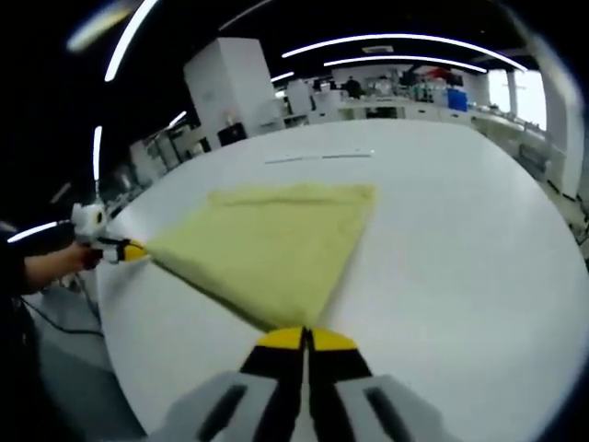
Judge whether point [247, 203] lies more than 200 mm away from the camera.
yes
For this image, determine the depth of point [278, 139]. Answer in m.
0.781 m
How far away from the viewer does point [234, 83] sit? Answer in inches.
79.7 in
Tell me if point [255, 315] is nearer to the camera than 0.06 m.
no
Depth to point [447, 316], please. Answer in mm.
108 mm
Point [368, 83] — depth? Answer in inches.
157.1 in
